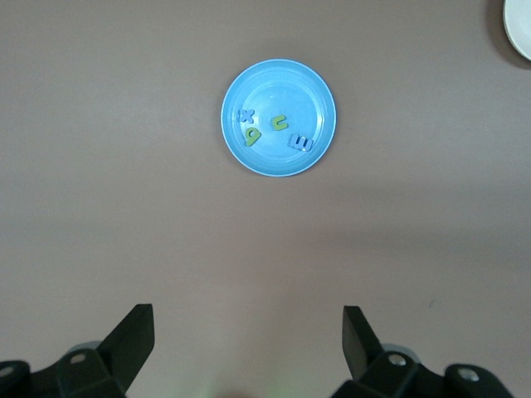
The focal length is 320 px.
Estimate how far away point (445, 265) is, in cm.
62.3
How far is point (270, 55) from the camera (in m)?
0.564
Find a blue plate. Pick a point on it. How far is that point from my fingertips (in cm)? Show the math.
Where the fingertips would meet: at (247, 324), depth ≈ 16.4 cm
Blue plate: at (279, 82), depth ≈ 56.6 cm
Forward = object depth − fingertip depth = 56.6 − 16.4 = 40.2 cm
Right of the fingertips ≈ 3.0 cm
Down from the fingertips ≈ -27.4 cm
Straight-line distance = √(forward² + right² + down²) = √(40.2² + 3.0² + (-27.4)²) = 48.7 cm
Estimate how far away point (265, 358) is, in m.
0.664
